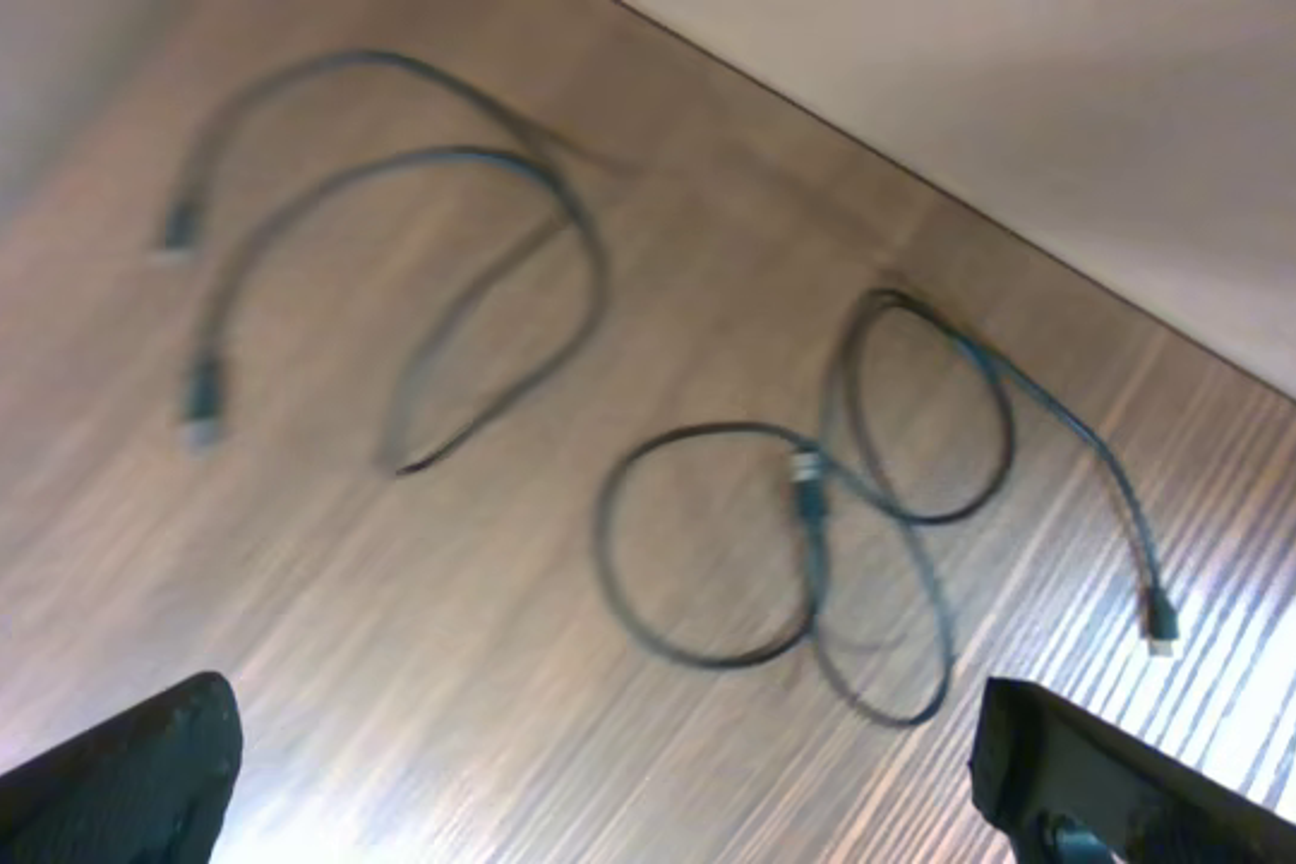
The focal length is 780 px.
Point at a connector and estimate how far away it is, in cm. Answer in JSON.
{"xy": [1162, 627], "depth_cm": 33.6}
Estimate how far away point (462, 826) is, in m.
0.340
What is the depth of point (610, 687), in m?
0.346
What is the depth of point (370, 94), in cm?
40.2
